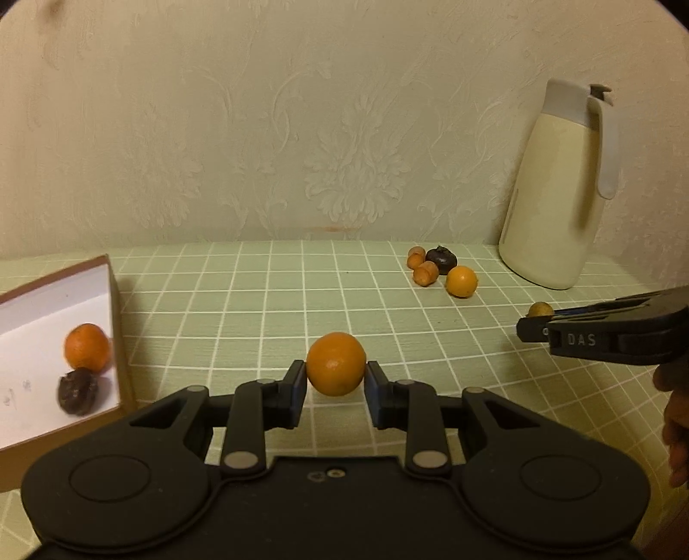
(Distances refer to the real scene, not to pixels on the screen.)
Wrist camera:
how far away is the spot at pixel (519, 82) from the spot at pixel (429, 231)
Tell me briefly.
Looks like 26.9 cm.
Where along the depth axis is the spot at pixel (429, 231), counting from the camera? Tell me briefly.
44.8 cm or so.
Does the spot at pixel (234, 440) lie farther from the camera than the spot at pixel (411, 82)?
No.
